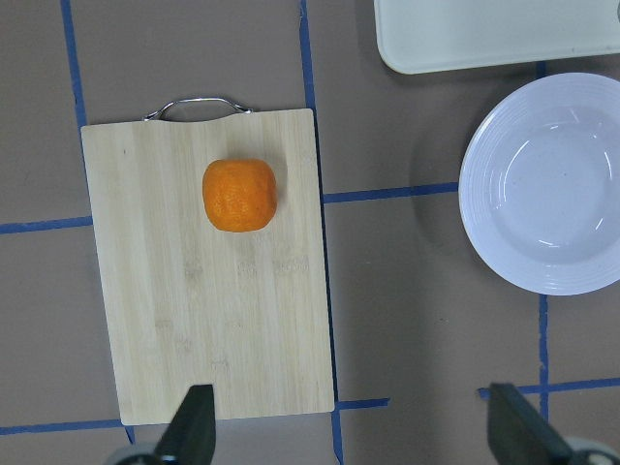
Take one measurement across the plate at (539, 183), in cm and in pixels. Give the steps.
Actual size ≈ 21.4 cm
Opposite edges: (539, 79), (539, 292)
Size in pixels = 292 − 79 = 213 px
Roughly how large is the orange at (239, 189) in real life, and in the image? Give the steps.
Actual size ≈ 6.7 cm
Opposite edges: (239, 159), (239, 232)
Size in pixels = 232 − 159 = 73 px
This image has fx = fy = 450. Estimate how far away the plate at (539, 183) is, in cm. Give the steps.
Depth = focal length × actual size ÷ size in pixels = 450 × 21.4 ÷ 213 = 45.2 cm
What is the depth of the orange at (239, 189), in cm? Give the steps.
Depth = focal length × actual size ÷ size in pixels = 450 × 6.7 ÷ 73 = 41.3 cm
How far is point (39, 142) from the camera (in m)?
0.47
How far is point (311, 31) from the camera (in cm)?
45.8
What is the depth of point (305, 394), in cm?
50.3
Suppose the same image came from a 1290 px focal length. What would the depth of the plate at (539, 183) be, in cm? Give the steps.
Depth = focal length × actual size ÷ size in pixels = 1290 × 21.4 ÷ 213 = 129.6 cm
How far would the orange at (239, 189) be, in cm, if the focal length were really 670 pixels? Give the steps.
Depth = focal length × actual size ÷ size in pixels = 670 × 6.7 ÷ 73 = 61.5 cm
